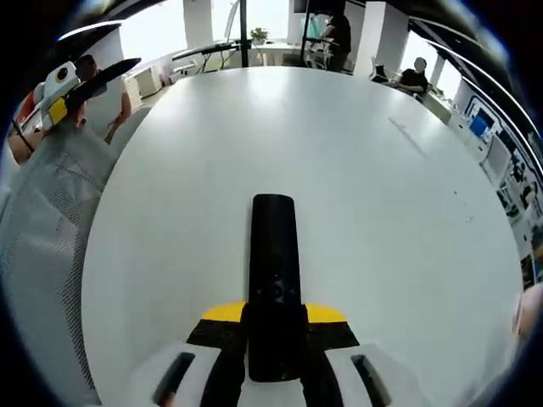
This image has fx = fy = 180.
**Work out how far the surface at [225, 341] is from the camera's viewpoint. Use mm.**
About 65 mm.

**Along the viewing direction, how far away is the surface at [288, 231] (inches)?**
I'd say 5.4 in.

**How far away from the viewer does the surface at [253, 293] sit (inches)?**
4.4 in or so.

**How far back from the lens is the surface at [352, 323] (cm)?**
The depth is 11.7 cm.

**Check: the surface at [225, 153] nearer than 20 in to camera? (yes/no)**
yes

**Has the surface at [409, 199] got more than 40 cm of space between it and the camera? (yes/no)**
no

